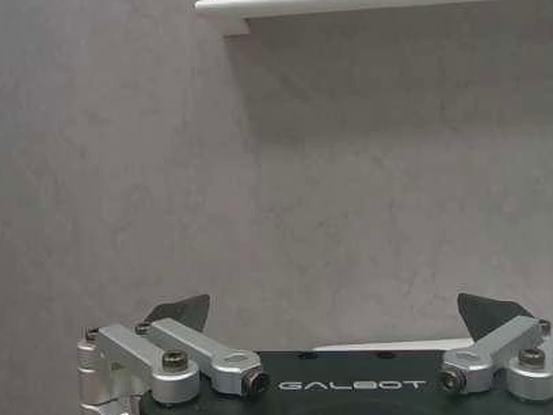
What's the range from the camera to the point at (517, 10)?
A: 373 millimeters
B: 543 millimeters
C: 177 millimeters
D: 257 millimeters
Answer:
B
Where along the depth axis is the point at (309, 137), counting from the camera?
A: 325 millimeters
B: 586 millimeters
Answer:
B
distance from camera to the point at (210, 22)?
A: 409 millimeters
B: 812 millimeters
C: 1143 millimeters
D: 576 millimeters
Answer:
D
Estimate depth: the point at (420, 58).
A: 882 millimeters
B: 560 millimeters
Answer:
B
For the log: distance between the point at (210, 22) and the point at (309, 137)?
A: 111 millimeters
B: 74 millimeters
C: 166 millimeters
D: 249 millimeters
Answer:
C
